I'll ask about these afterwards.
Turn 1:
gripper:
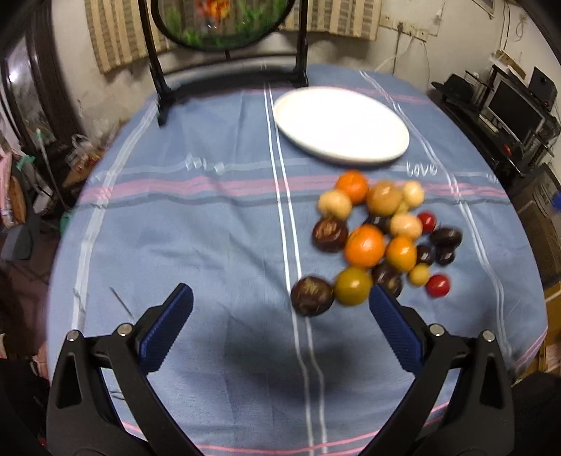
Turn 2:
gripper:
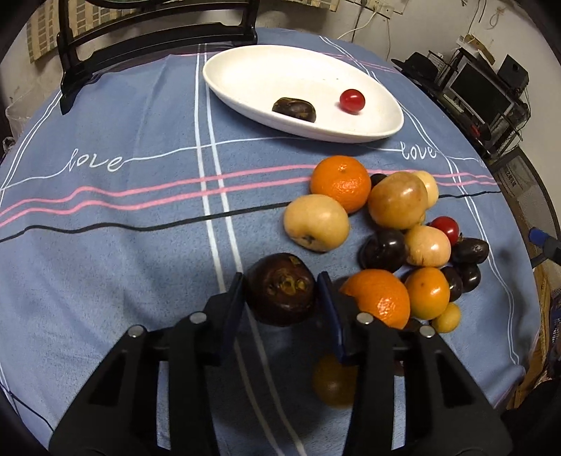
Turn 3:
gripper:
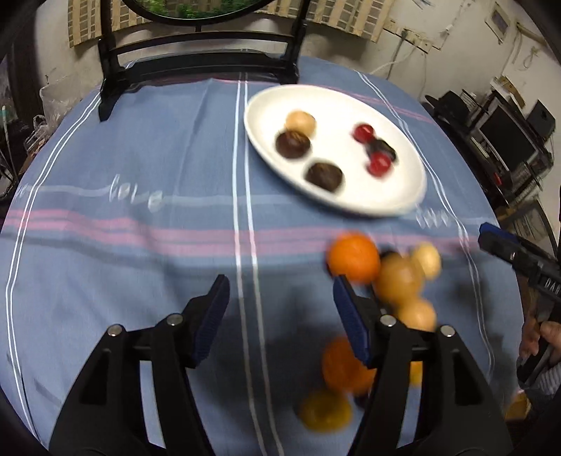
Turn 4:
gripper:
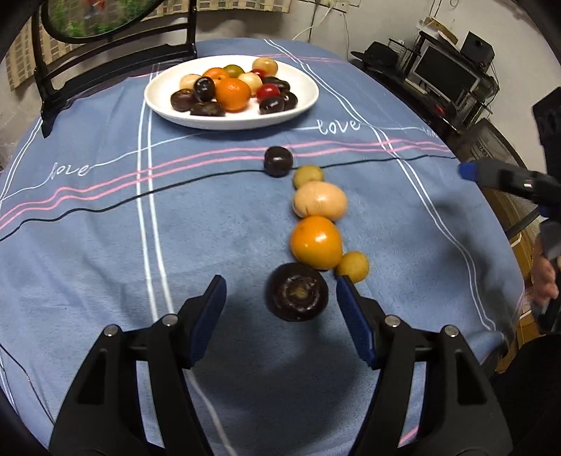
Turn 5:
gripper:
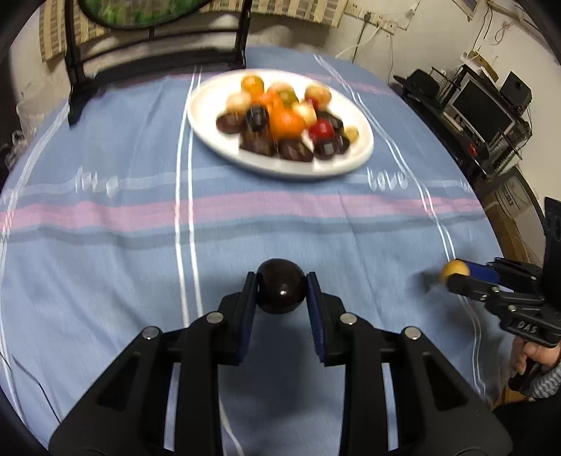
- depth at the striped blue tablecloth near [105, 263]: 14.2 cm
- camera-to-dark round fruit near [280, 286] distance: 11.2 cm
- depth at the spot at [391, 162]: 28.4 cm
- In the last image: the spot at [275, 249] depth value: 19.0 cm
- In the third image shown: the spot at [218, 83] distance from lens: 32.0 cm
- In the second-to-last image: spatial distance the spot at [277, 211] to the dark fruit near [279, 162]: 4.9 cm
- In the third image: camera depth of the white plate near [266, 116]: 26.2 cm
